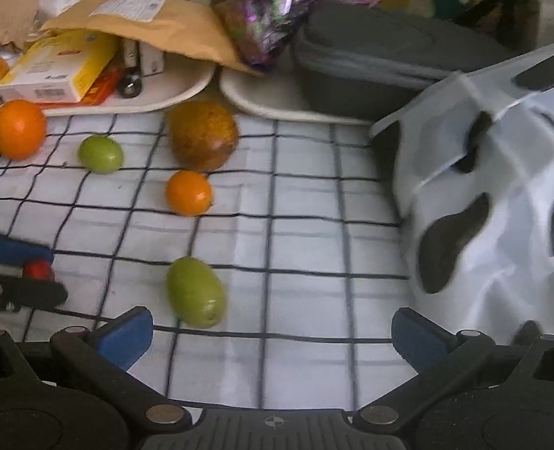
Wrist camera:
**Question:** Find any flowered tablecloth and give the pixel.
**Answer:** I can't see the flowered tablecloth here.

**Question:** Is a green fruit visible?
**Answer:** Yep.

**Question:** Tell me the distance from the camera to point (264,7). Answer in mm.
**Answer:** The camera is 276mm from point (264,7).

**Question:** How much distance separates the camera from point (140,264)? Answer in mm.
**Answer:** Its depth is about 204mm.

